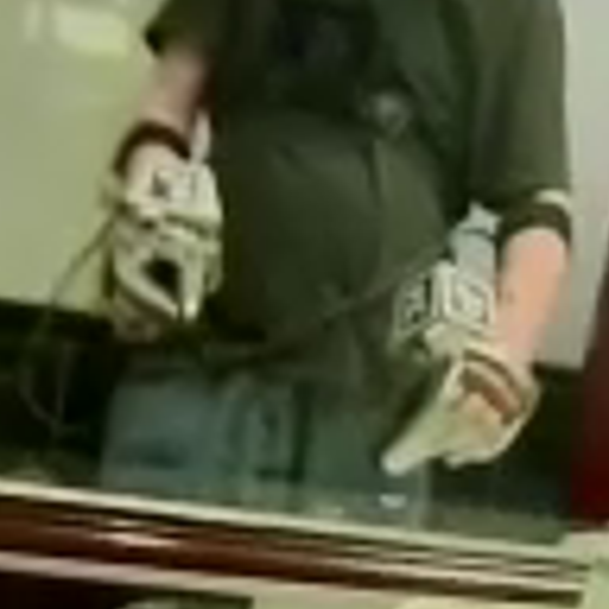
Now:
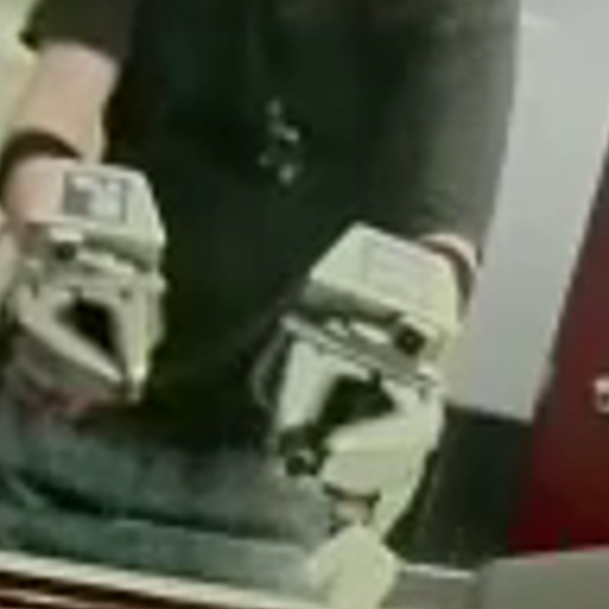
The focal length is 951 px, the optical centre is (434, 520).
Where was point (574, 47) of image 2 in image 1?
[607, 10]
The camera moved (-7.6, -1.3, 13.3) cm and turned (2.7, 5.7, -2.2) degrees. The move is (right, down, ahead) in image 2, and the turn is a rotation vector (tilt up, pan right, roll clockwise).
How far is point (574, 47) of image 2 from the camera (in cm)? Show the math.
In image 1: (607, 10)
Lens distortion: too large to triangulate
Estimated depth: about 185.2 cm
